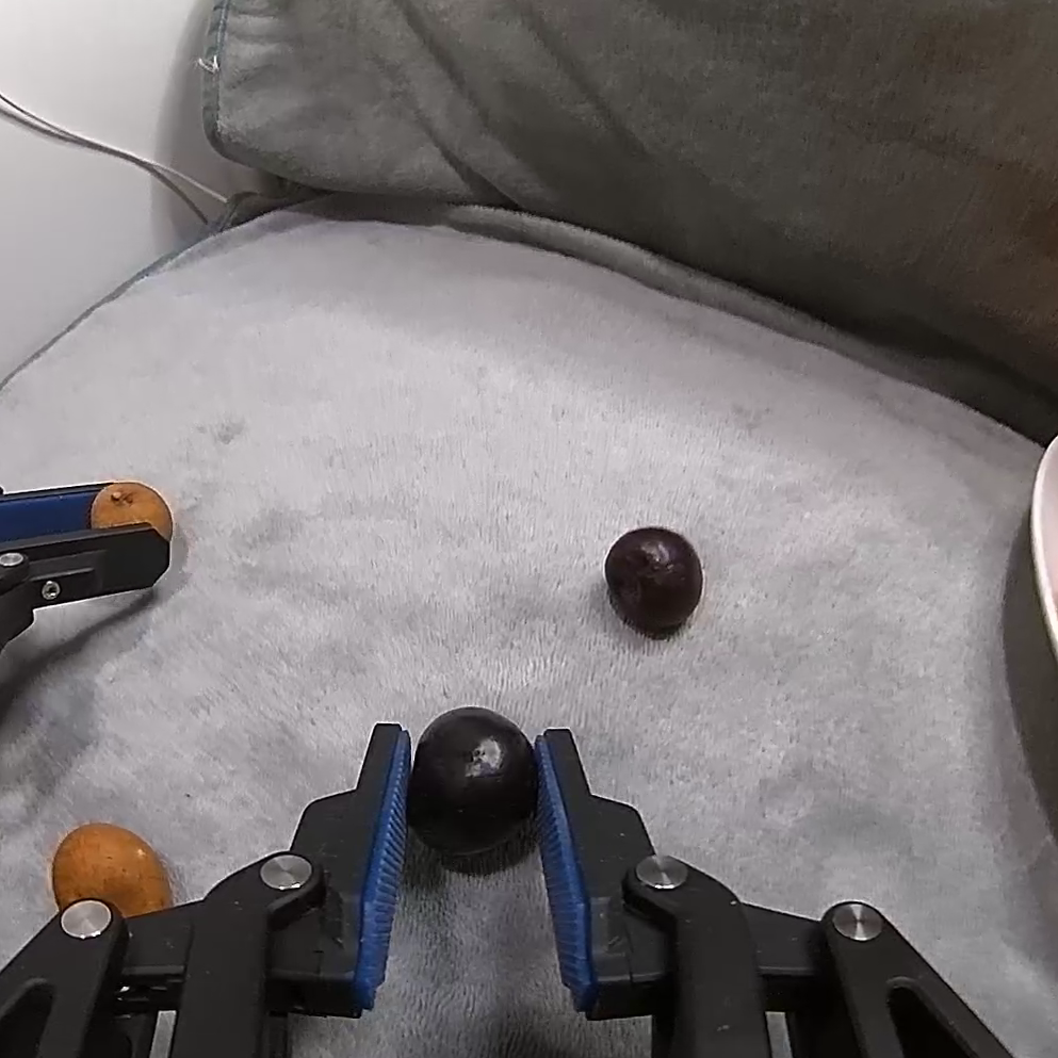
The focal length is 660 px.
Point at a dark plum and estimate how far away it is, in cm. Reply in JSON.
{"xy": [473, 778], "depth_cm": 11.0}
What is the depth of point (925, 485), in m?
0.16
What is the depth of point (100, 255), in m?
0.32
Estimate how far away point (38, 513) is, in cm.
16.9
